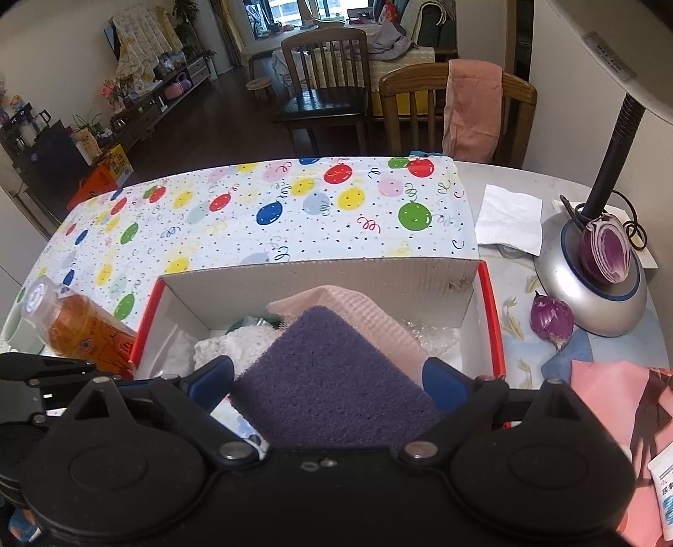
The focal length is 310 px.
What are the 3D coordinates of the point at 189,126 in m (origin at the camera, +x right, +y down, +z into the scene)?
(-1.426, -1.630, 2.636)

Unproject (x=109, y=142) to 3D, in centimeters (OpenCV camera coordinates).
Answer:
(-199.7, -131.3, 209.9)

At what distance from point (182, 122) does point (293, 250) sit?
330.2cm

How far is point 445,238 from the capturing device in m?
0.36

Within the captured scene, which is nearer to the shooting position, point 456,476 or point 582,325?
point 456,476

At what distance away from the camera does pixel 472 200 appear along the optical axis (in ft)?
1.26

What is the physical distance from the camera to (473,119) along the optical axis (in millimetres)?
711

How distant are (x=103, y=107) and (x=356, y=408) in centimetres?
357.5

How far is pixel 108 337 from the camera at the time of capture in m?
0.23

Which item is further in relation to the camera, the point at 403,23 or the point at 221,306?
the point at 403,23

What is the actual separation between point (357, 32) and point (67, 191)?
91.29 inches

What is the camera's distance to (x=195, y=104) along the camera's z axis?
3.02 meters

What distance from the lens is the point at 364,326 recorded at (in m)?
0.18

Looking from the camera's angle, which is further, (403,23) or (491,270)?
(403,23)

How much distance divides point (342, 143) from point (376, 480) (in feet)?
6.14

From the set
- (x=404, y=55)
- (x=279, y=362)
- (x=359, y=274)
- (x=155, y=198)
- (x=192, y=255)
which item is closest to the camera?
(x=279, y=362)

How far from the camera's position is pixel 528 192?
1.229 ft

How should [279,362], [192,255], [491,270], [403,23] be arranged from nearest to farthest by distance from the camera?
[279,362] < [491,270] < [192,255] < [403,23]

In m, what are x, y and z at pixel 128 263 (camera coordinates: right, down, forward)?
(-0.339, -0.042, 0.449)

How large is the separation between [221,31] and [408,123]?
143.21 inches

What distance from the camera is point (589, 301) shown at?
0.813 feet

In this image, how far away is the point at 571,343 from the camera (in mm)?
253

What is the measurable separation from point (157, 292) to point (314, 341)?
19.3 cm
